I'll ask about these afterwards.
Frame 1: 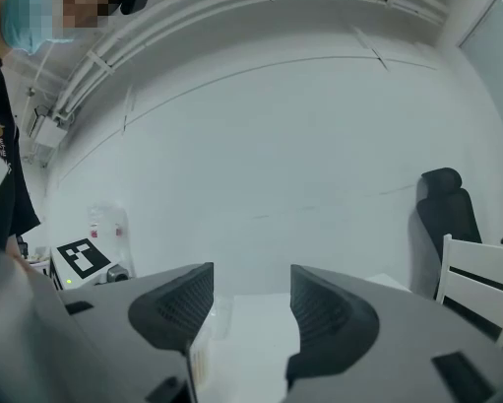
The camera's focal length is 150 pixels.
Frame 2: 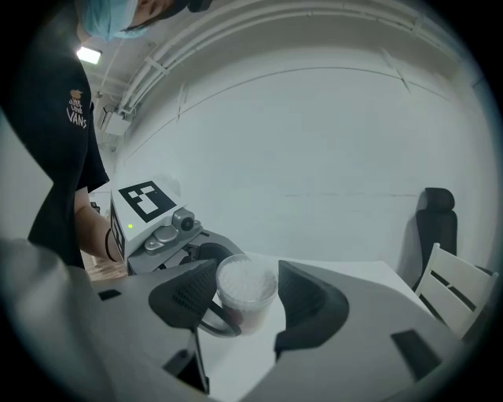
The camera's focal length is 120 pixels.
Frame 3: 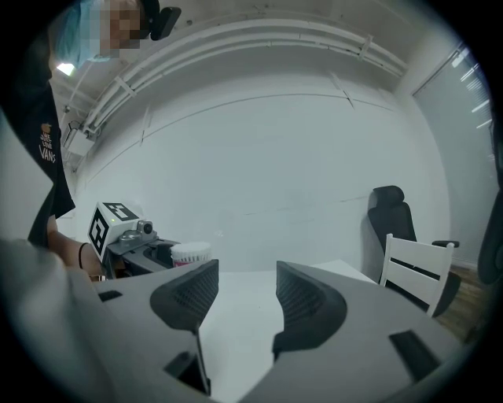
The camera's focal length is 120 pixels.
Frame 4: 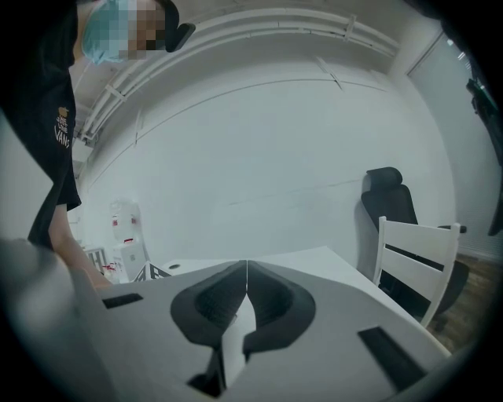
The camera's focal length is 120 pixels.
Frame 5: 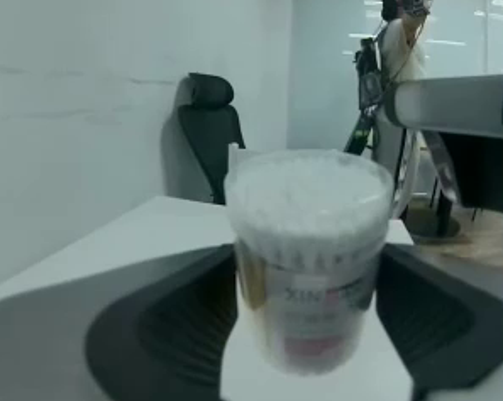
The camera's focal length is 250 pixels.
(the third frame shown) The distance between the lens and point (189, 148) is 95.2 centimeters.
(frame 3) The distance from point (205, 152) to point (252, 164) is 42.4 centimeters.
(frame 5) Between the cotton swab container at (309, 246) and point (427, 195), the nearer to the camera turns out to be the cotton swab container at (309, 246).
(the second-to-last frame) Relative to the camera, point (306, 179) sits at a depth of 78.0 centimeters.
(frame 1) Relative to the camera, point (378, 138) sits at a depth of 68.4 centimeters.
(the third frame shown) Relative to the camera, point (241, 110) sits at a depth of 92.8 centimeters.
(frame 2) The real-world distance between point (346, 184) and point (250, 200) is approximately 64.7 centimeters.
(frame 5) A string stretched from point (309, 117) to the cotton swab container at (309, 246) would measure 253.0 centimeters.
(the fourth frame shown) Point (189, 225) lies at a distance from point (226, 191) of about 42.1 centimeters.
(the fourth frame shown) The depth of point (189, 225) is 90.4 centimeters.
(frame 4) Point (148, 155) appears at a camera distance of 101.9 centimeters.
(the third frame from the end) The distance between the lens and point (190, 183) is 92.1 centimeters.
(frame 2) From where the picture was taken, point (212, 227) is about 101.6 centimeters away.
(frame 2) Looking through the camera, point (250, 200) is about 86.2 centimeters away.
